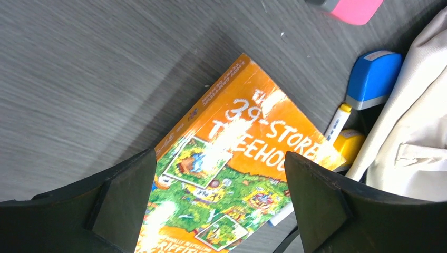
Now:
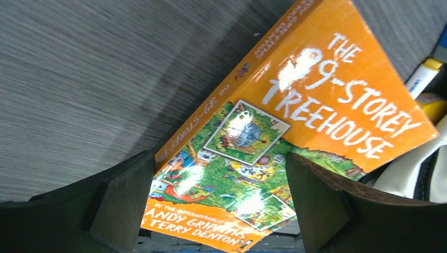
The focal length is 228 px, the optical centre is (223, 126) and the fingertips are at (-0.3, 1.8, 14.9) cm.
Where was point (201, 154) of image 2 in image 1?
[161, 179]
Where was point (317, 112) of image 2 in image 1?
[251, 144]
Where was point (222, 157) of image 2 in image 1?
[179, 181]
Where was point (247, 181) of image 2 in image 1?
[202, 202]
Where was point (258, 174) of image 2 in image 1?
[210, 196]
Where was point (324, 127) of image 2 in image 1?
[259, 156]
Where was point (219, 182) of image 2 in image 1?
[178, 204]
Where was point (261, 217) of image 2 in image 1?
[217, 237]
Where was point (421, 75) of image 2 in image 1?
[339, 116]
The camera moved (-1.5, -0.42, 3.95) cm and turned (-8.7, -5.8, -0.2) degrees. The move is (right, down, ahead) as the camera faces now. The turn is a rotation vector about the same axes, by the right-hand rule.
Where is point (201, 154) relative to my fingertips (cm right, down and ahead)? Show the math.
In image 1: (161, 179)
Lens distortion: small
Corrected for the turn = (161, 179) rotated by (8.7, 5.8, 0.2) degrees = (186, 143)
Shift in x = 186 − 201 = -15 px
Pixels from centre = 186 − 223 = -37 px
Depth = (focal length × move right − pixels from centre × move ahead) / shift = (228 × (-1.5) − (-37) × 3.95) / (-15) = (-342 − (-146.15)) / (-15) = -195.85 / (-15) = 13.1 cm
Right of the camera = (x − centre x) × depth / focal length = (201 − 223) × 13.1 / 228 = -1.3 cm
Down from the camera = (y − centre y) × depth / focal length = (154 − 126) × 13.1 / 228 = 1.6 cm
From the fingertips = (right, down, depth) − fingertips = (-1.3, 1.6, 13.1) − (-0.3, 1.8, 14.9) = (-1.0, -0.2, -1.8) cm
Between the fingers? maybe
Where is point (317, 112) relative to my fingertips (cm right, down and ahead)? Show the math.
In image 1: (251, 144)
Lens distortion: small
Corrected for the turn = (251, 144) rotated by (8.7, 5.8, 0.2) degrees = (275, 109)
Shift in x = 275 − 317 = -42 px
Pixels from centre = 275 − 223 = 52 px
Depth = (focal length × move right − pixels from centre × move ahead) / shift = (228 × (-1.5) − 52 × 3.95) / (-42) = (-342 − 205.4) / (-42) = -547.4 / (-42) = 13.0 cm
Right of the camera = (x − centre x) × depth / focal length = (317 − 223) × 13.0 / 228 = 5.4 cm
Down from the camera = (y − centre y) × depth / focal length = (112 − 126) × 13.0 / 228 = -0.8 cm
From the fingertips = (right, down, depth) − fingertips = (5.4, -0.8, 13.0) − (-0.3, 1.8, 14.9) = (5.7, -2.6, -1.9) cm
Between the fingers? no
